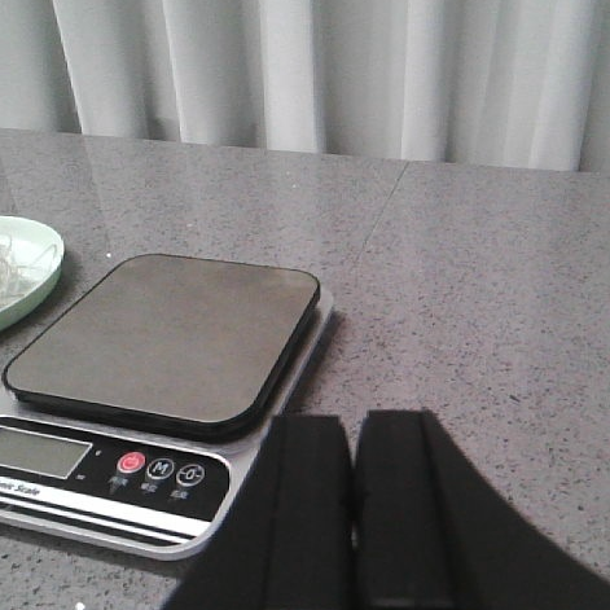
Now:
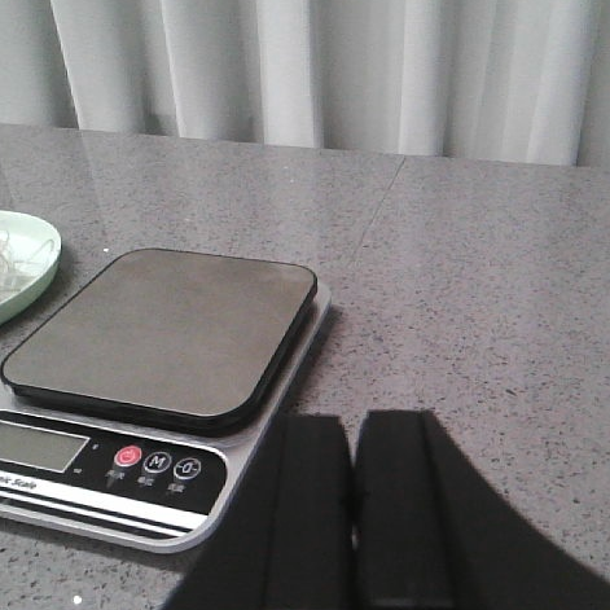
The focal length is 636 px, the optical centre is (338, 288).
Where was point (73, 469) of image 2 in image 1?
[76, 475]
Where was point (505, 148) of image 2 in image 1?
[507, 153]
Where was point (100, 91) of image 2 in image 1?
[103, 96]
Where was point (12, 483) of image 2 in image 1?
[15, 489]
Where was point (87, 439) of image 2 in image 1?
[90, 445]
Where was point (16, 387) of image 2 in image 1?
[19, 393]
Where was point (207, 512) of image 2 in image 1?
[211, 518]
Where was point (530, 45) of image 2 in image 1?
[532, 51]
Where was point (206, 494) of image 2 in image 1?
[209, 500]
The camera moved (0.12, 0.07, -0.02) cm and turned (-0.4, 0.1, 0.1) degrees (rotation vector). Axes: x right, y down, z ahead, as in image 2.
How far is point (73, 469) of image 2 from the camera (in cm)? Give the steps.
In image 1: (76, 475)
Lens distortion: small
Without the rotation = (76, 475) rotated by (0.4, -0.1, -0.1) degrees = (76, 471)
Disparity in x = 76 - 73 = 3 px, too small to triangulate
Depth by eye ~ 28.4 cm
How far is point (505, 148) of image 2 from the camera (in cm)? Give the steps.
In image 1: (507, 153)
Lens distortion: small
Without the rotation = (507, 153) rotated by (0.4, -0.1, -0.1) degrees = (506, 148)
Disparity in x = 506 - 505 = 1 px, too small to triangulate
Depth by eye ~ 67.6 cm
